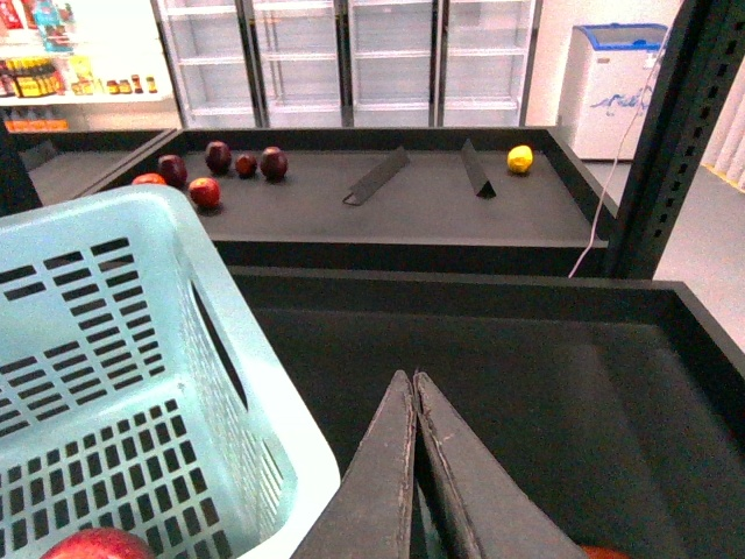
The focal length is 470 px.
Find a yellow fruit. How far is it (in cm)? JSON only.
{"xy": [518, 157], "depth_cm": 123.3}
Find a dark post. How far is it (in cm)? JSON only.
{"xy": [682, 139], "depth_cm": 61.2}
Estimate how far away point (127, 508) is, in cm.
35.5
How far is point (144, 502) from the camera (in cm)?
36.0
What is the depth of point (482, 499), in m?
0.064
